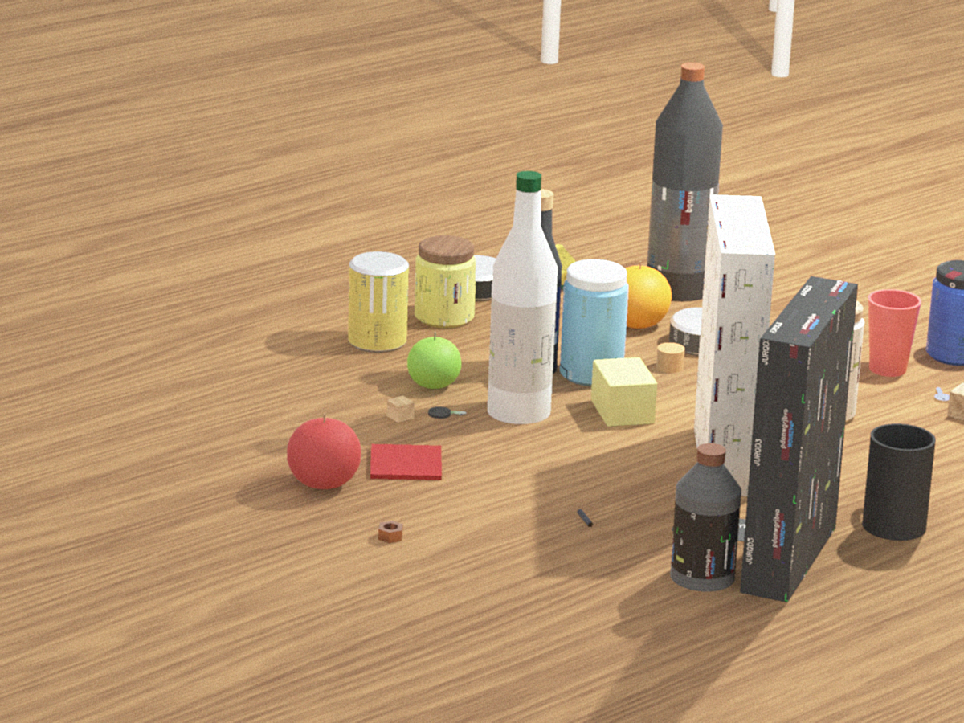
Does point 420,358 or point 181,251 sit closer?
point 420,358

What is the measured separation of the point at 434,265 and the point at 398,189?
527mm

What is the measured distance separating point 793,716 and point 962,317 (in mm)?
934

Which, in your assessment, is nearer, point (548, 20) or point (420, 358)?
point (420, 358)

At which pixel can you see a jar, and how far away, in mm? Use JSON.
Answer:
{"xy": [592, 317], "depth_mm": 3516}

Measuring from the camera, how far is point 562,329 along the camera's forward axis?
3.556 m

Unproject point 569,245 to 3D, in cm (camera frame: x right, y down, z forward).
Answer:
(12.2, -16.1, 400.2)

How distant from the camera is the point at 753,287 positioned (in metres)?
3.185

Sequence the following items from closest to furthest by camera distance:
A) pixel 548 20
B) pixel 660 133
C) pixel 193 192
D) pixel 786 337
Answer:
1. pixel 786 337
2. pixel 660 133
3. pixel 193 192
4. pixel 548 20

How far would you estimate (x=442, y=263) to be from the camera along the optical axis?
12.061ft

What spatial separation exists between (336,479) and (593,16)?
6.460 ft

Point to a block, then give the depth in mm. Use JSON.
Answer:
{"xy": [400, 409], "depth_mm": 3432}

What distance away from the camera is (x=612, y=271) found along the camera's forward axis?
11.588 feet

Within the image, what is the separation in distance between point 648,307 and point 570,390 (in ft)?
0.679

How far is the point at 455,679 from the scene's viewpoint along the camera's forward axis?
288.0 centimetres

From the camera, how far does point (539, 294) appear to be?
3388 mm

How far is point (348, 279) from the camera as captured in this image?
385.8cm

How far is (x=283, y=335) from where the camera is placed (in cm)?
367.4

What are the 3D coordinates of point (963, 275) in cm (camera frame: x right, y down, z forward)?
(60.2, -10.7, 361.9)
